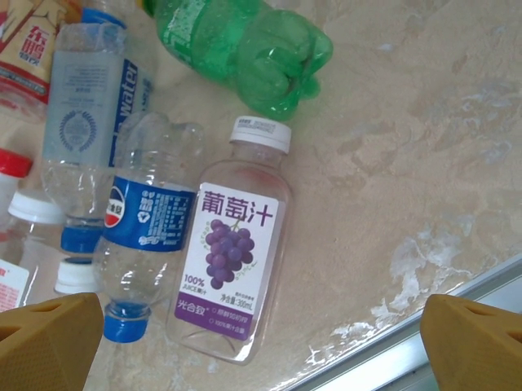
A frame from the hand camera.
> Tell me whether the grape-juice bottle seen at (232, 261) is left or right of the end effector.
Left
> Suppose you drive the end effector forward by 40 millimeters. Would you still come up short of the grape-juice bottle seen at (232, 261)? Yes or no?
Yes
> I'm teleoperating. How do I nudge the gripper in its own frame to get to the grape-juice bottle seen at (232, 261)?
Left: 19 millimeters, then down: 59 millimeters, then forward: 95 millimeters
